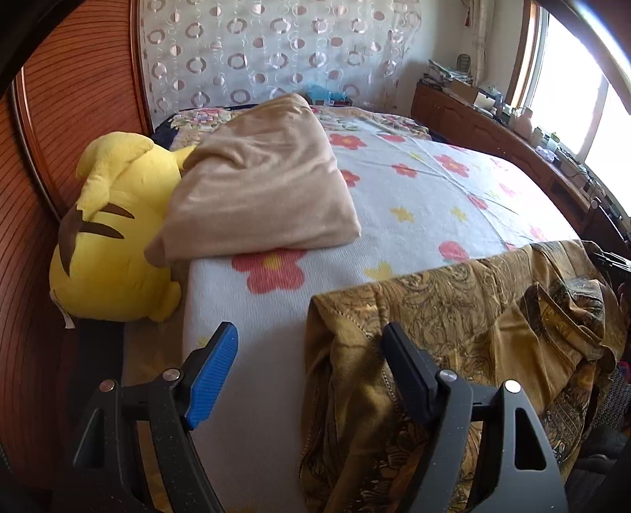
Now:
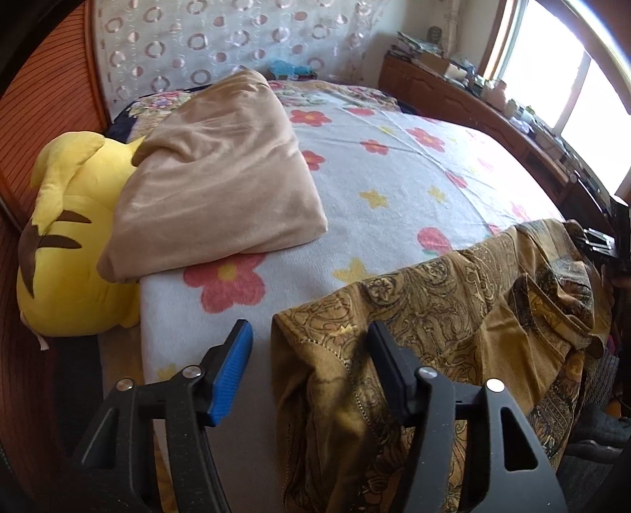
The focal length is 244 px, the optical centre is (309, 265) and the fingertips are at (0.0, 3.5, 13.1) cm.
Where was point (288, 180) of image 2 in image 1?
[329, 192]
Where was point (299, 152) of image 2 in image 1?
[338, 170]
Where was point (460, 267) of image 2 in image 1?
[478, 271]
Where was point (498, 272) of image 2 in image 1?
[513, 281]
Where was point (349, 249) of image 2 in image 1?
[378, 253]
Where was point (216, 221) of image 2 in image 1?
[266, 219]
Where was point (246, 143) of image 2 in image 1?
[292, 158]
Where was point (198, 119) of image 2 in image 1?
[248, 134]
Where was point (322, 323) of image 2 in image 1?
[350, 300]
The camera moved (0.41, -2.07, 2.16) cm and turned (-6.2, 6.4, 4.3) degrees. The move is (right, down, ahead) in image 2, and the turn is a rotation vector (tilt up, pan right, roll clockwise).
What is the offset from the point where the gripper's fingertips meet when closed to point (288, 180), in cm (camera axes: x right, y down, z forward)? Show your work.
Same point in image 1: (329, 192)
Lens distortion: small
Without the rotation = (329, 192) rotated by (6.2, -6.4, -4.3) degrees = (295, 162)
Shift in y = 162 - 180 = -18 px
Pixels from centre = 162 - 265 = -103 px
Depth = (focal length * move down - pixels from centre * move ahead) / shift = (244 * (-2.07) - (-103) * 2.16) / (-18) = (-505.08 - (-222.48)) / (-18) = -282.6 / (-18) = 15.7 cm
Right of the camera: about -1.4 cm
Down from the camera: about -5.7 cm
From the fingertips = (right, down, depth) - fingertips = (-1.4, -5.7, 15.7) - (0.0, 3.5, 13.1) = (-1.4, -9.2, 2.6) cm
Between the fingers? no
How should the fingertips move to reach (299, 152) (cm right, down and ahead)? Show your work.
Same point in image 1: (338, 170)
Lens distortion: too large to triangulate
Depth by eye: about 19.0 cm
Right of the camera: about -0.9 cm
Down from the camera: about -9.5 cm
From the fingertips = (right, down, depth) - fingertips = (-0.9, -9.5, 19.0) - (0.0, 3.5, 13.1) = (-0.9, -13.0, 5.9) cm
Between the fingers? no
